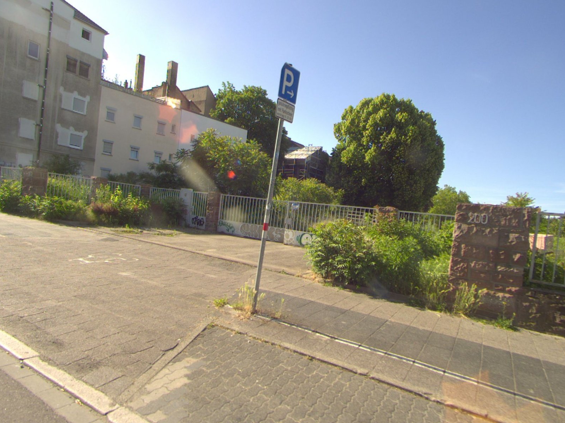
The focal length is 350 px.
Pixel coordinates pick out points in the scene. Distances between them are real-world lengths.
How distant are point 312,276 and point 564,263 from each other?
459 centimetres

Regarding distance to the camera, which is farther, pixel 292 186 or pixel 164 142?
pixel 164 142

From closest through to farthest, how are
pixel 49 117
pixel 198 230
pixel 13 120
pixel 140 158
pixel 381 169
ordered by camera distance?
pixel 198 230
pixel 13 120
pixel 49 117
pixel 140 158
pixel 381 169

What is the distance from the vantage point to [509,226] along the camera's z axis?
5.61 meters

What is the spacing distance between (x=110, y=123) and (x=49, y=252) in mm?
36919

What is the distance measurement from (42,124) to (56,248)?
33.4 m

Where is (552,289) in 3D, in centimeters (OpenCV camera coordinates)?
(428, 119, 558)

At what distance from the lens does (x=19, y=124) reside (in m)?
32.6

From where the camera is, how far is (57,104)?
115ft

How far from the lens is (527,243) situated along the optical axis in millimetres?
5442

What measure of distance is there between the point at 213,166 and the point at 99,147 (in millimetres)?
25489

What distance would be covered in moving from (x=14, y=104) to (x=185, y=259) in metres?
34.7

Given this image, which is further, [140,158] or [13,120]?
[140,158]

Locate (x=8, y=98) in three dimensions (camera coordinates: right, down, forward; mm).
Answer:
(-25176, -9956, 31786)

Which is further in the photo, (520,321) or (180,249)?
(180,249)

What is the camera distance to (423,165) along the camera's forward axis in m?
44.9

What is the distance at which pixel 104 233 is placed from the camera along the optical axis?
435 inches

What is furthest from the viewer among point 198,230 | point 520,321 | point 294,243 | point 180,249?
point 198,230

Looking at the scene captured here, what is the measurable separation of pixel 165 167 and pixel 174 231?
27.5 metres

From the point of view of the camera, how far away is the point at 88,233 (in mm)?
10741

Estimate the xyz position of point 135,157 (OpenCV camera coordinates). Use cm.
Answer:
(-1810, -642, 4254)

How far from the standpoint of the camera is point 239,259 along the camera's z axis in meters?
8.77

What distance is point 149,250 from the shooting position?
8890 millimetres
